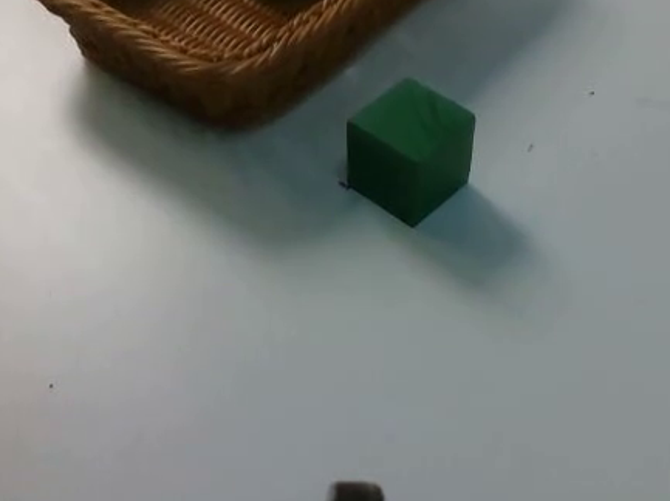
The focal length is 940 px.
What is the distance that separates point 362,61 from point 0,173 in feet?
0.768

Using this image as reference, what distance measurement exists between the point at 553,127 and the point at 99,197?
270 millimetres

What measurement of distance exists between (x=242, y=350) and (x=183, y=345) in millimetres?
29

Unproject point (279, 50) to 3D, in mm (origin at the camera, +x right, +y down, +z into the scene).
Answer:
(-30, -107, 510)

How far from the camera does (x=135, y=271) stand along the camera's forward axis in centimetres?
49.8

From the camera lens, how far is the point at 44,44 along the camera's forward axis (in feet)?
2.051

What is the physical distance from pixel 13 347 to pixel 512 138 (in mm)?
306

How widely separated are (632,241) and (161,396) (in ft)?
0.861

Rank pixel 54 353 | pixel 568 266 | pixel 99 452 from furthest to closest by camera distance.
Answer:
pixel 568 266 > pixel 54 353 > pixel 99 452

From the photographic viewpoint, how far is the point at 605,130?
1.876ft

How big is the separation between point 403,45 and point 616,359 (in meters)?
0.265

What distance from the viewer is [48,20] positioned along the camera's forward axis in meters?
0.642

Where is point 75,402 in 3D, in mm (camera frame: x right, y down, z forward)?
(-123, 72, 445)

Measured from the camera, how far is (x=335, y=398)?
0.446 meters

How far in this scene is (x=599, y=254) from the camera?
507mm

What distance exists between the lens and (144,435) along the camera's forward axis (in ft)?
1.420

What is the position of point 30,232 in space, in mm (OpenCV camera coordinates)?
(-166, -10, 516)

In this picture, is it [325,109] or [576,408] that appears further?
[325,109]

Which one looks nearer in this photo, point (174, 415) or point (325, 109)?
point (174, 415)

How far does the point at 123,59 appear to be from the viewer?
1.866 feet

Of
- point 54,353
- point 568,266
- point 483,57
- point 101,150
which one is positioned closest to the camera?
point 54,353

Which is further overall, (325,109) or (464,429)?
(325,109)

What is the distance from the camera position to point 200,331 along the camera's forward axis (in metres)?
0.472
